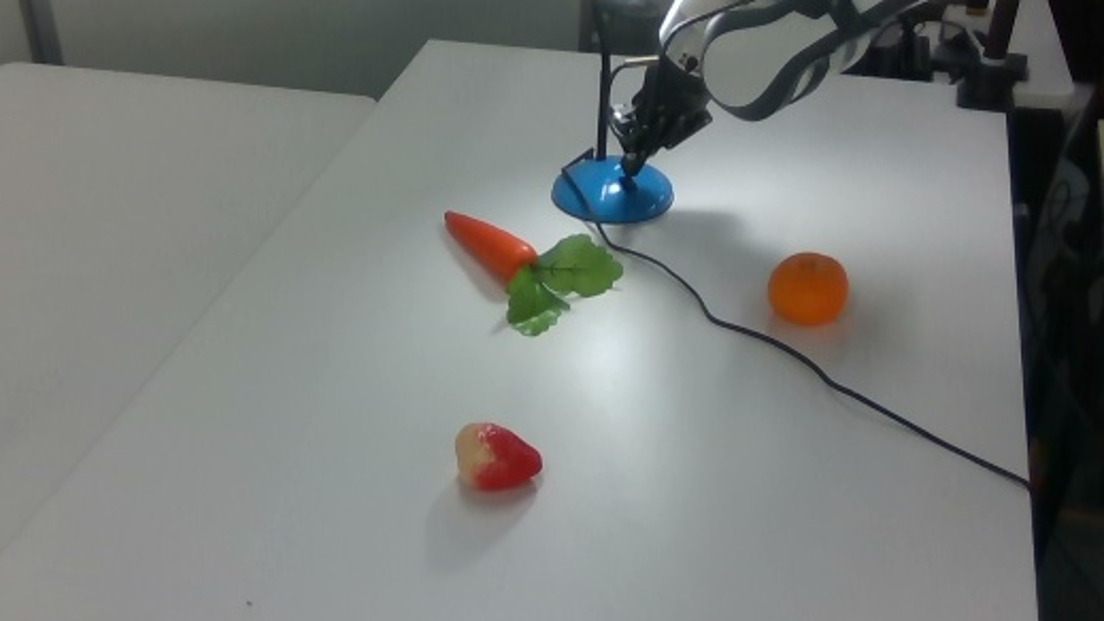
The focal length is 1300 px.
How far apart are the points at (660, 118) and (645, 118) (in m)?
0.01
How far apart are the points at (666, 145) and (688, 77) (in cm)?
12.8
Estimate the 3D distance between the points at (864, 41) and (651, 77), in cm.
21.8
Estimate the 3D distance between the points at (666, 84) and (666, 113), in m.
0.06
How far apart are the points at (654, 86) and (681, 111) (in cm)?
3.9
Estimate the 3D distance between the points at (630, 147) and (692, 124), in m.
0.07
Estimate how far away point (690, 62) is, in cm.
126.4
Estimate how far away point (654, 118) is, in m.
1.36
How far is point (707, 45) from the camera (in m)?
1.14
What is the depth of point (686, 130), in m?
1.40
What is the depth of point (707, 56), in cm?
114.2
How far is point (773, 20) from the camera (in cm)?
109.1
